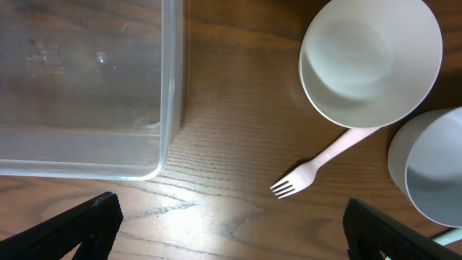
fingertip plane to the white cup near (426, 146)	157 mm
the white utensil near (299, 179) offset from the jaw tips along pointing direction	142 mm
the white cup near (426, 146) horizontal side vs hand	right
TCP lateral offset to the white utensil near (299, 179)	77 mm to the right
